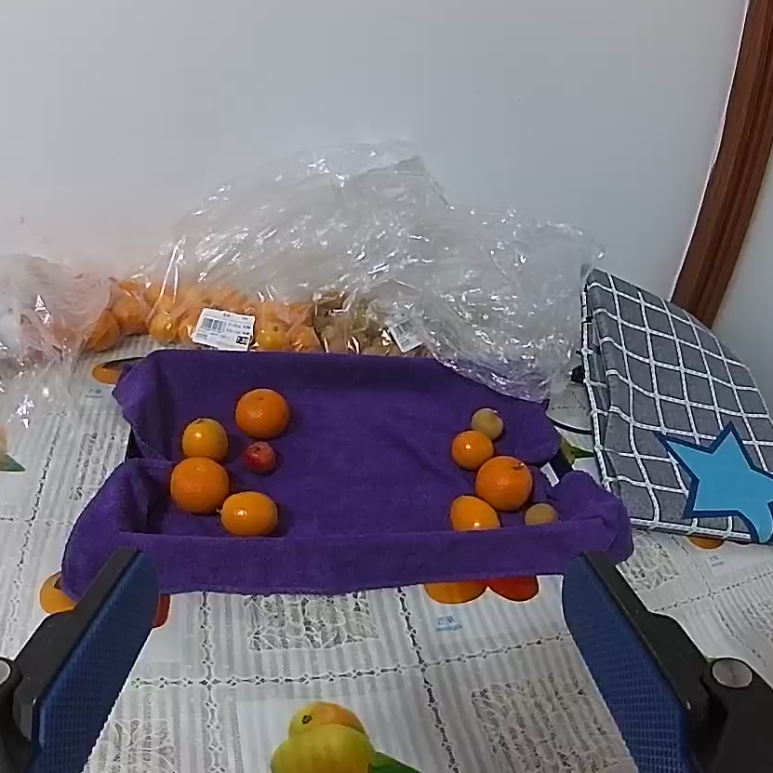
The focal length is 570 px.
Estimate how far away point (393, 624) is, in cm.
33.5
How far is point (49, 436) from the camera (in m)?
0.41
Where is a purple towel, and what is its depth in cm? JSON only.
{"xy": [362, 486], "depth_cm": 42.3}
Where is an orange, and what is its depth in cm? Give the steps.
Pixel: (196, 483)
Edges: (169, 485), (228, 485)
Size in pixels = 228 − 169 = 59 px
Real size ≈ 4.0 cm
Depth = focal length × real size ÷ size in pixels = 570 × 4.0 ÷ 59 = 38.6 cm
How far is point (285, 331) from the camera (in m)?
0.54
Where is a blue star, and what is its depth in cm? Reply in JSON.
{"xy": [724, 474], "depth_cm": 46.3}
